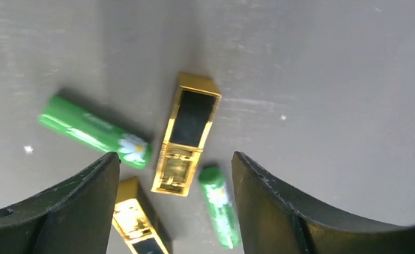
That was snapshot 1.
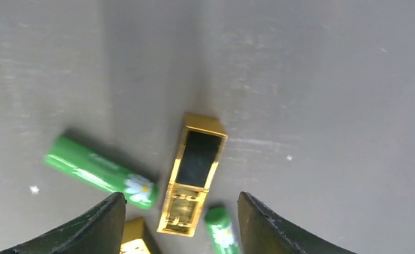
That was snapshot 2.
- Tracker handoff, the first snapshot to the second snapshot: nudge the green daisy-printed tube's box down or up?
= down
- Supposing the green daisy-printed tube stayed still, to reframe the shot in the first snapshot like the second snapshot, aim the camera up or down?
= up
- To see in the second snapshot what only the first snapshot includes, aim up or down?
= down
